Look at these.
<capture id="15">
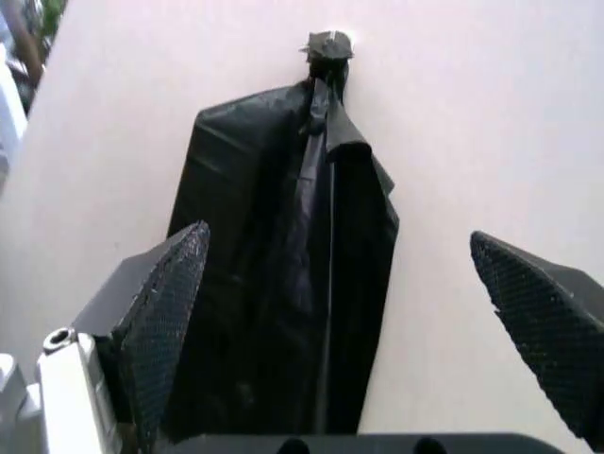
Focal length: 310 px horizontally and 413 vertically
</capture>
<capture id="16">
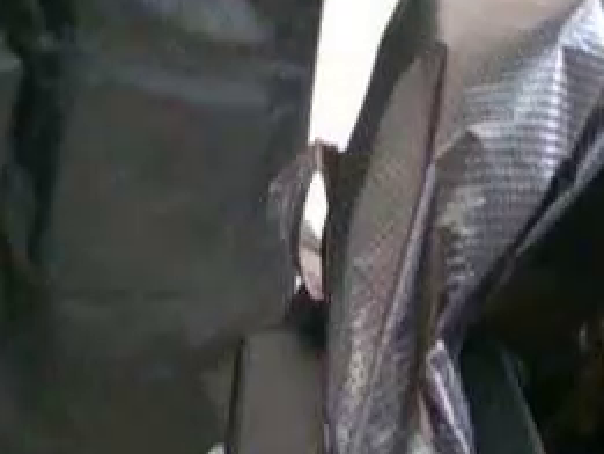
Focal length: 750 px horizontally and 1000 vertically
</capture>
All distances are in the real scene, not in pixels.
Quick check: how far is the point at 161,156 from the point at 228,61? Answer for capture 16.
Around 0.051 meters.
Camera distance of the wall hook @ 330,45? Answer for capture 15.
Around 0.434 meters.
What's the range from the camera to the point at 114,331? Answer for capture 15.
Around 0.066 meters.
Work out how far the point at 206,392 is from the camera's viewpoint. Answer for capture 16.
Around 0.393 meters.
